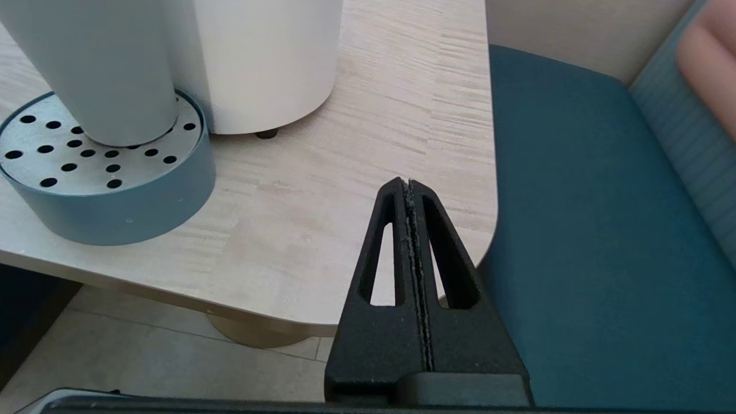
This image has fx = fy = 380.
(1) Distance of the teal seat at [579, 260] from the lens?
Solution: approximately 675 mm
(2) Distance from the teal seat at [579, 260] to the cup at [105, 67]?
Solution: approximately 726 mm
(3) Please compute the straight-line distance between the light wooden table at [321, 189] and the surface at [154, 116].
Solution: approximately 126 mm
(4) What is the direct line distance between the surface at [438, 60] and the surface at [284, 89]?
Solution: approximately 248 mm
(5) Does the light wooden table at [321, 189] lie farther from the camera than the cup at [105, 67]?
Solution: yes
